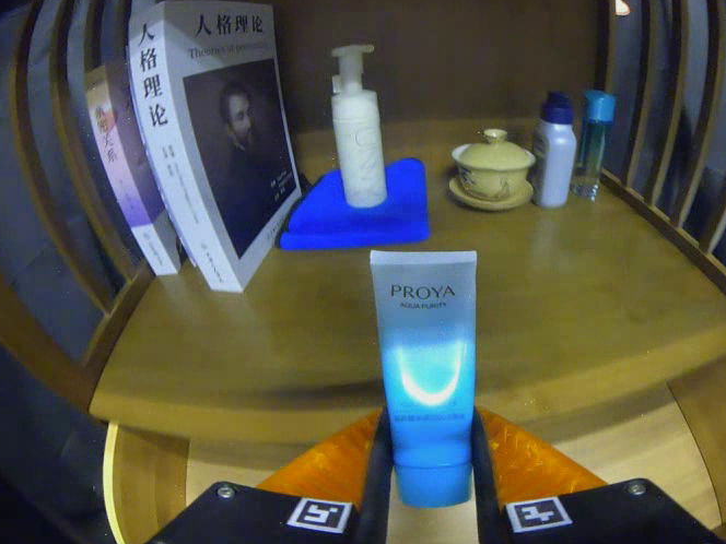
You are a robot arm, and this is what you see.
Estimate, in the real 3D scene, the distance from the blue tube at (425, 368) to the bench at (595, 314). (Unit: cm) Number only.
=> 17.5
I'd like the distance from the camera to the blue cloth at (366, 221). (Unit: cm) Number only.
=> 32.0
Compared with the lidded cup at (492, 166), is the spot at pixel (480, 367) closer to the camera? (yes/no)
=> Yes.
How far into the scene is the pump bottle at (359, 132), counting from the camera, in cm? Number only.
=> 29.6
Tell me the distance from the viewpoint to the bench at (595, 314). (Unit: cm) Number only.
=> 21.6
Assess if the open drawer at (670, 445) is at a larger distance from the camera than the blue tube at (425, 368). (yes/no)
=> Yes.
